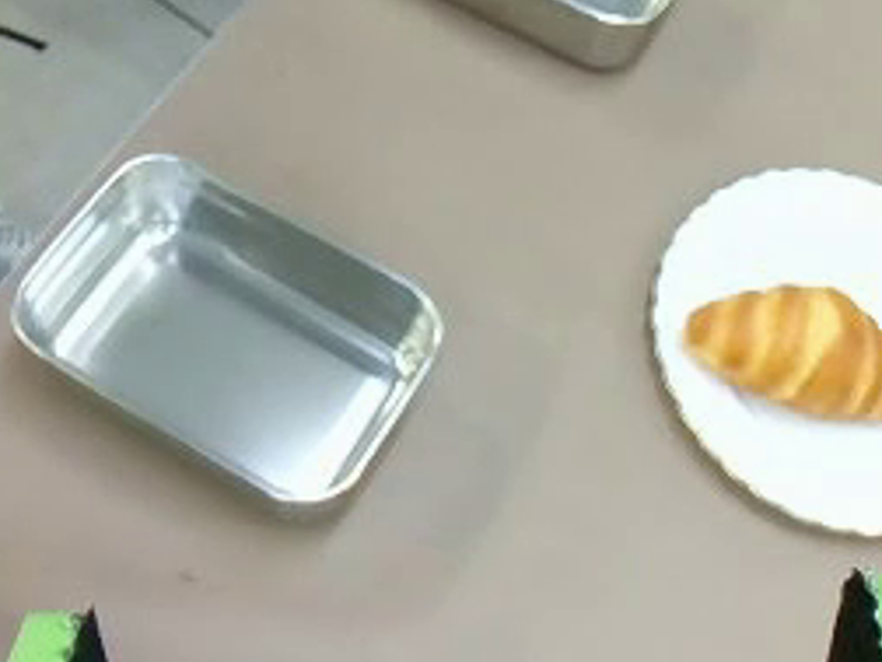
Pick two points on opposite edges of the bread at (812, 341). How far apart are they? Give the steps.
Actual size ≈ 6.6 cm
Opposite edges: (804, 414), (818, 288)
Size in the image = sqrt((818 - 804)^2 + (414 - 288)^2) = 127 px
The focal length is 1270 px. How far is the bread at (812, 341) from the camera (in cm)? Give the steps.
Distance from the camera = focal length * actual size / size in the image = 1270 * 6.6 / 127 = 66.0 cm
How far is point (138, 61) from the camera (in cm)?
183.9
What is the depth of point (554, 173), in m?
0.71
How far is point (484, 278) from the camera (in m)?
0.68
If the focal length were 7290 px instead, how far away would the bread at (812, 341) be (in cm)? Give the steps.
Distance from the camera = focal length * actual size / size in the image = 7290 * 6.6 / 127 = 378.9 cm
